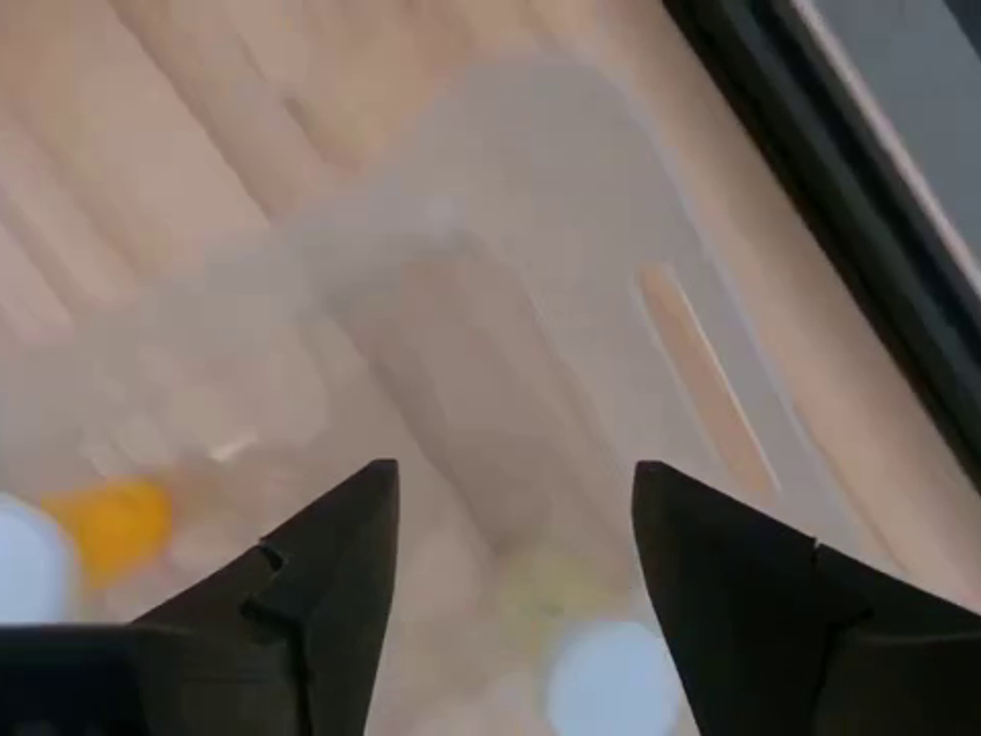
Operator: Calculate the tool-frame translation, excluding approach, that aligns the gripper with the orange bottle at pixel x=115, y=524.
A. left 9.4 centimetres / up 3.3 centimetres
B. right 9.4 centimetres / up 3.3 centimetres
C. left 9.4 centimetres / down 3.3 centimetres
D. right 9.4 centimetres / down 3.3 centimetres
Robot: C.
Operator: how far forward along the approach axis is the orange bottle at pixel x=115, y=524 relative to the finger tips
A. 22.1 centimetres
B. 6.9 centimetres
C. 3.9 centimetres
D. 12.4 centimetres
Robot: C.
